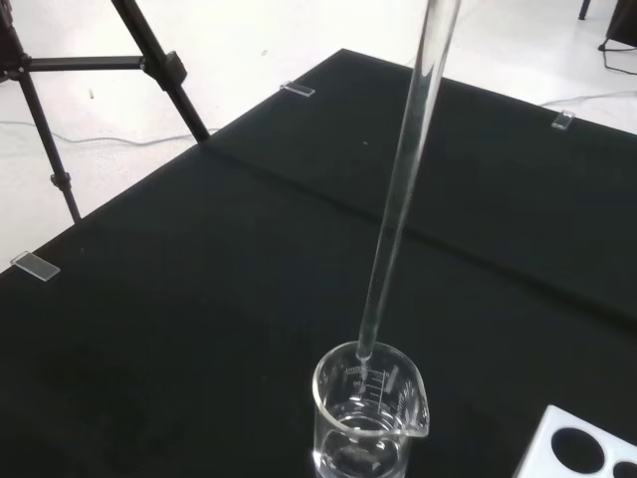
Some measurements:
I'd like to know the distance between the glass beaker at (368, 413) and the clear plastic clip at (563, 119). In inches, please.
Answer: 21.8 in.
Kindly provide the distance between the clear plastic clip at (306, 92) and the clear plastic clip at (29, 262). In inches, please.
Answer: 17.0 in.
